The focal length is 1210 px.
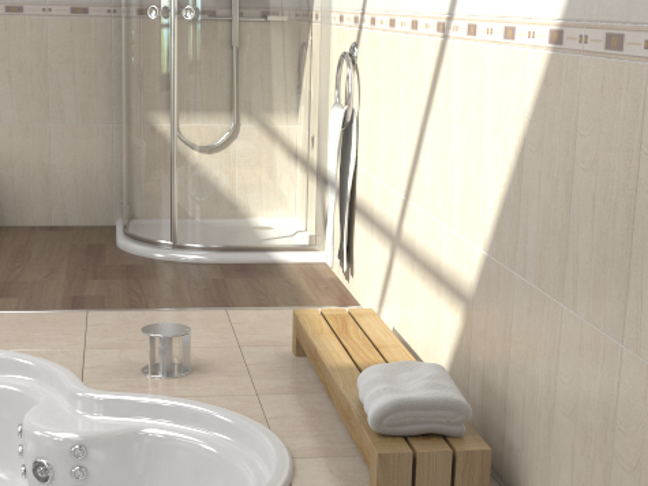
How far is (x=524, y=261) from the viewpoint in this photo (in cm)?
273

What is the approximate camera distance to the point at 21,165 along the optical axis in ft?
19.2

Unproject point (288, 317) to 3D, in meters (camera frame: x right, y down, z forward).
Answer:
(-0.13, 0.27, 4.32)

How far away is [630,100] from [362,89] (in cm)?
236

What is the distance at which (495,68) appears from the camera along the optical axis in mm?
2935

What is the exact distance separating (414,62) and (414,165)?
1.03 feet

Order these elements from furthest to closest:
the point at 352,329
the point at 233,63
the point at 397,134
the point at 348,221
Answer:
the point at 233,63 > the point at 348,221 > the point at 397,134 > the point at 352,329

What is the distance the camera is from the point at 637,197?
7.04 ft

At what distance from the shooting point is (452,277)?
10.8 ft

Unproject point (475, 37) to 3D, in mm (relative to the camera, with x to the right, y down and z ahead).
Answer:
(381, -517, 3098)

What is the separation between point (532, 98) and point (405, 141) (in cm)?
116

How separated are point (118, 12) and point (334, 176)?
1796 mm

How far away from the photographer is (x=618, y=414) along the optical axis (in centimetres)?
222

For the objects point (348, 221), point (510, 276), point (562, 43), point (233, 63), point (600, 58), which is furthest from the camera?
point (233, 63)

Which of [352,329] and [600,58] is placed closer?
[600,58]

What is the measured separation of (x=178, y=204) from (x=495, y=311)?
2.52m

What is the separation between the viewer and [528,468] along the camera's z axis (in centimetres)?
269

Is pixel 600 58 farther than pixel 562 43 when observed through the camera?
No

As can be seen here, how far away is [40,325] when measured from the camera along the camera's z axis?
13.5ft

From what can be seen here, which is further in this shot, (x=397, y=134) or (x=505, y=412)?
(x=397, y=134)

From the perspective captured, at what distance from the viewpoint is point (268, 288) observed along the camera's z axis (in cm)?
475

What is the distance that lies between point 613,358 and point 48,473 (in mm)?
1693

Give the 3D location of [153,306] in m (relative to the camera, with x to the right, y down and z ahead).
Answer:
(-0.63, 0.23, 4.42)
